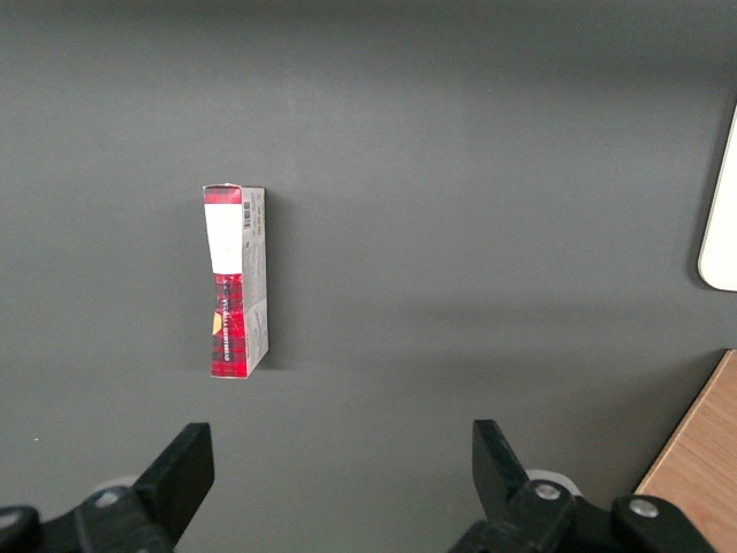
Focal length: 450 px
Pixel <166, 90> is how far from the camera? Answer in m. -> Around 0.496 metres
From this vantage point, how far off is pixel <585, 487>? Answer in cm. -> Around 64.1 centimetres
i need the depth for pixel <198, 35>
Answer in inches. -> Around 19.1 inches
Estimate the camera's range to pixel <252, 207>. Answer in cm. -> Around 46.9 centimetres
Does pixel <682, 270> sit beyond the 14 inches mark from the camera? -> Yes
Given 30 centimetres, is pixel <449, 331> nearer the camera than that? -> No
